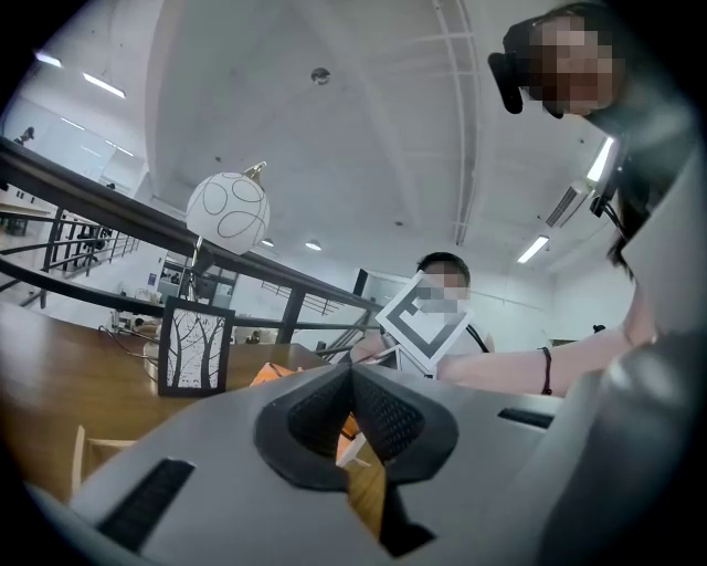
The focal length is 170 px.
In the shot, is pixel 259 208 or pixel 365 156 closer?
pixel 259 208

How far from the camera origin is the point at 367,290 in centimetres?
538.4

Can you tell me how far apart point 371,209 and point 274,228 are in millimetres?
3939

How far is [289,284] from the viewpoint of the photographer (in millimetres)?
624

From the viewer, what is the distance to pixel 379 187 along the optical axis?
300.0 centimetres

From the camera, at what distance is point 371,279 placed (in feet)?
17.62

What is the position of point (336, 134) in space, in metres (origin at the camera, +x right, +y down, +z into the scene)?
(-0.227, -2.347, 2.121)

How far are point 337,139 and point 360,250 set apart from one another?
3.04m

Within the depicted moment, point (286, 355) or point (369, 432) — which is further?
point (286, 355)

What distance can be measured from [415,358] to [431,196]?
11.296 ft

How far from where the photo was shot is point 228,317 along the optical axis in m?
0.23

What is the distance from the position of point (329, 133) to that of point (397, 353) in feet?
10.39

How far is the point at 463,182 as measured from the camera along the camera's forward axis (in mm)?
2096

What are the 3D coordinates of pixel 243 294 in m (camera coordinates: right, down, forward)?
(-3.685, 0.415, 5.169)

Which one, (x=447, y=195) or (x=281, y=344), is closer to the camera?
(x=281, y=344)

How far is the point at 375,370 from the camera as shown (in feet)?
0.31

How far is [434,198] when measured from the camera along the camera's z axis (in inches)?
108.74
